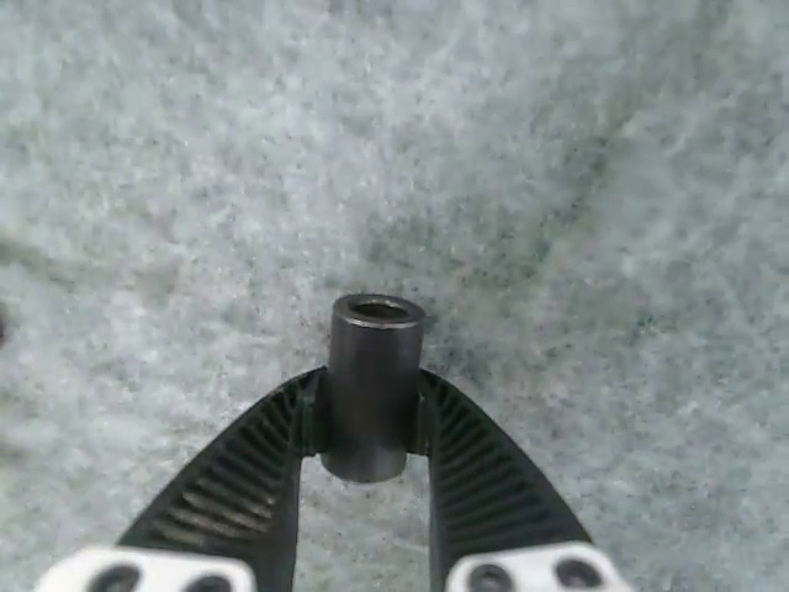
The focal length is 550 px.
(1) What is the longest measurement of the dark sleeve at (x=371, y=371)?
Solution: 0.039m
